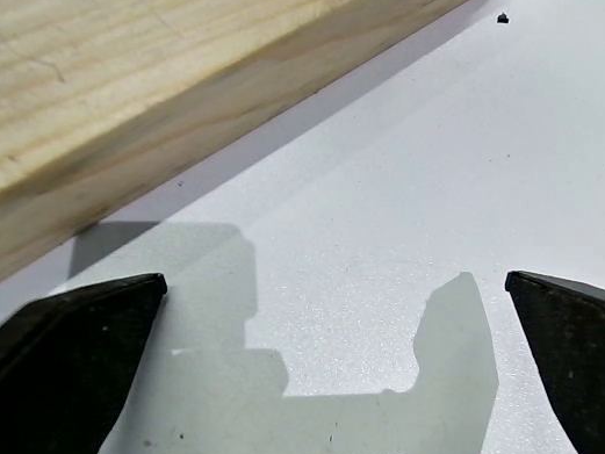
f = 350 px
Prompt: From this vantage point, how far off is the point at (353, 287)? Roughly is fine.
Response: 4 in

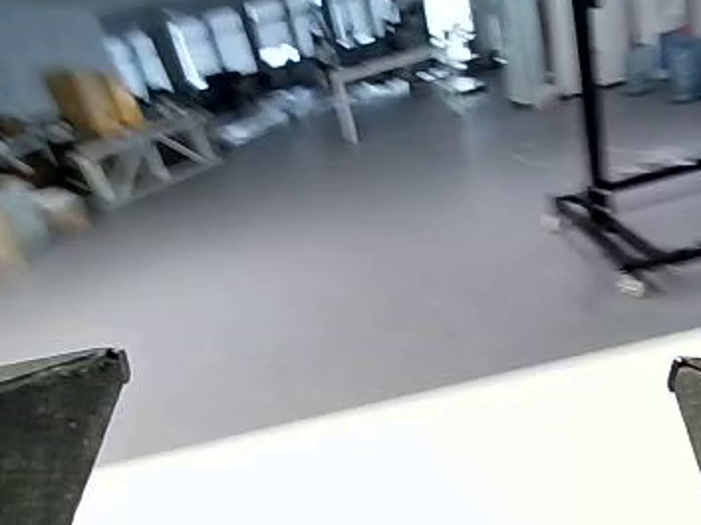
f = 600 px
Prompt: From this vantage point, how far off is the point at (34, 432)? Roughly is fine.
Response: 3 in

